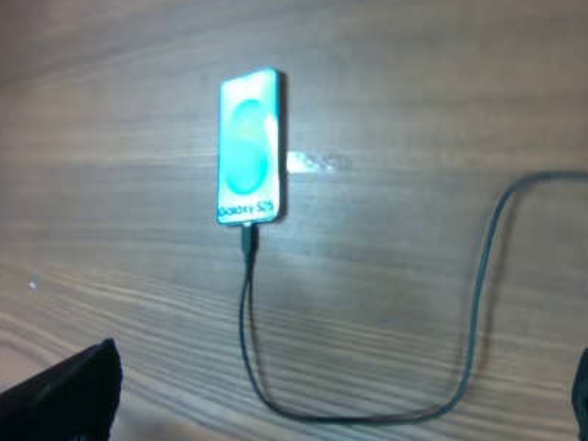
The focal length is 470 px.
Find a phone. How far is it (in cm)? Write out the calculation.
Position in the image: (251, 93)
Edges: (249, 74), (249, 221)
Size in pixels = 221 − 74 = 147 px
Actual size ≈ 14.3 cm
Distance from the camera = focal length × actual size / size in pixels = 470 × 14.3 / 147 = 45.7 cm
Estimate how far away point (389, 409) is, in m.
0.35
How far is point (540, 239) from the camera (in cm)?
32.4
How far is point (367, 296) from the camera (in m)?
0.37
